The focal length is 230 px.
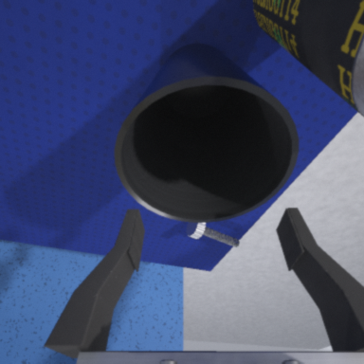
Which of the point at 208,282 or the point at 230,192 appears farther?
the point at 208,282

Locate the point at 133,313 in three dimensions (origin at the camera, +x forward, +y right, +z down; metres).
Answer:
(0.519, -0.107, 0.296)

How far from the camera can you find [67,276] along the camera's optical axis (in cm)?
52.9

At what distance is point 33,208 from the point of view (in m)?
0.306

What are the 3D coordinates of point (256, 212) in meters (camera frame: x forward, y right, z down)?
(0.308, 0.101, 0.041)

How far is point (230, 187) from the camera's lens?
15.2 centimetres

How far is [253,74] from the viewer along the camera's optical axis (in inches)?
7.32

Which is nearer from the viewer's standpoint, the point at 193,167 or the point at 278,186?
the point at 278,186

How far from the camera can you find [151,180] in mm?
143

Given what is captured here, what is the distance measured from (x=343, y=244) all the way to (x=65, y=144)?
89.18 inches

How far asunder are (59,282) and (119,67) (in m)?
0.508

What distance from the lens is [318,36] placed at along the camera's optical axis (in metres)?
0.077

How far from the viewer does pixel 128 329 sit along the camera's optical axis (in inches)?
19.45

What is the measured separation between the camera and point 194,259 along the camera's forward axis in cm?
39.8

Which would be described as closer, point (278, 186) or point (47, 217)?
point (278, 186)

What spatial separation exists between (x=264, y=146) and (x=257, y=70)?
3.31 inches

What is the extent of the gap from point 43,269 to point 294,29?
617mm
